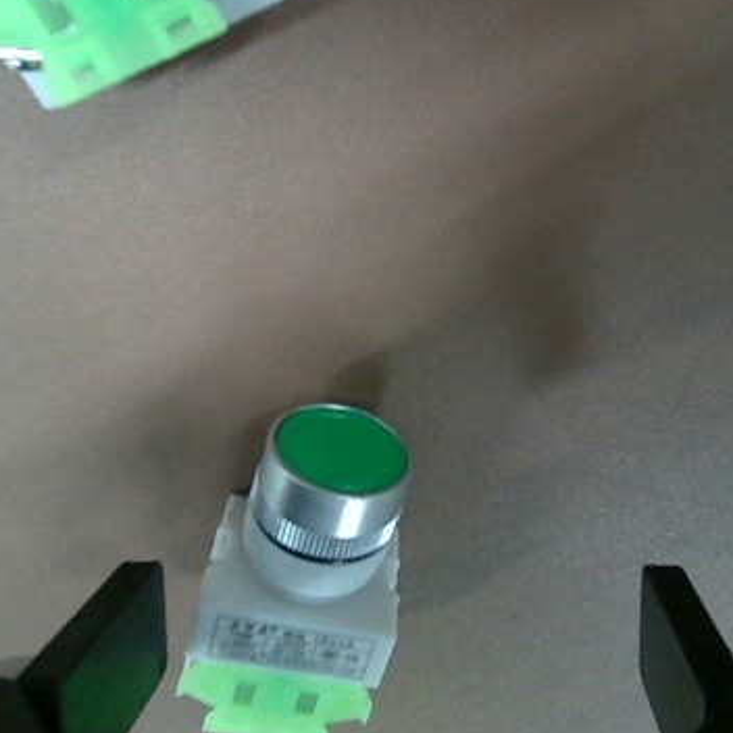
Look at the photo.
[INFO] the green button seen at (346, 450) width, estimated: 2.4 centimetres
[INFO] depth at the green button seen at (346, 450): 14.5 centimetres
